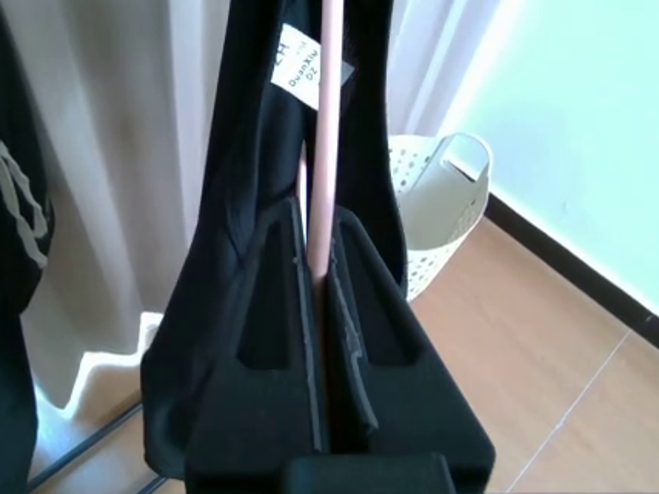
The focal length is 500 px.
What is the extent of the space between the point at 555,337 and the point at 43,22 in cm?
138.2

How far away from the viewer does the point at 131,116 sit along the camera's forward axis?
2.271ft

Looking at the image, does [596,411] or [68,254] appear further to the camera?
[596,411]

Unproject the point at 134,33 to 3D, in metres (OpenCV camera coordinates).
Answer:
(-0.245, -0.270, 0.597)

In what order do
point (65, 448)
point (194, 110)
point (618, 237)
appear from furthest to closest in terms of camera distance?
point (618, 237) > point (65, 448) > point (194, 110)

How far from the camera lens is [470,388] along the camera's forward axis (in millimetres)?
1298

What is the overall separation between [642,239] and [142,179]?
1.198 metres

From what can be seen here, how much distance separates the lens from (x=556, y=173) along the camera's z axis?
1376 millimetres

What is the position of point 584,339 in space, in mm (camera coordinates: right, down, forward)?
(679, 248, 1432)

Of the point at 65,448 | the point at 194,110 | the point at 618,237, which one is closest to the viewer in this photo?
the point at 194,110

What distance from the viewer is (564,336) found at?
4.691 ft

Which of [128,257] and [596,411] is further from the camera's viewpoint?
[596,411]

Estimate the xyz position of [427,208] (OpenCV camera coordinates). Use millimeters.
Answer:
(254, -104, 1370)

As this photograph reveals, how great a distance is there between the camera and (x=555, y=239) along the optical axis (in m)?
1.493

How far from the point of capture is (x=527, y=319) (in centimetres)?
144.7

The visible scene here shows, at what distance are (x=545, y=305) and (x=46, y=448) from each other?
132.7cm

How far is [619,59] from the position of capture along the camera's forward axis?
1.132 meters

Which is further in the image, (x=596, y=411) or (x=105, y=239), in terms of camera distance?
(x=596, y=411)

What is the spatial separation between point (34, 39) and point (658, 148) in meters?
1.241

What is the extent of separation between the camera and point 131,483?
3.295ft

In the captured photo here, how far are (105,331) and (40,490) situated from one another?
34.4 cm

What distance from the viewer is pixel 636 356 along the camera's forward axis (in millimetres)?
1421

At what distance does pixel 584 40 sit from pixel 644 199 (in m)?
0.403
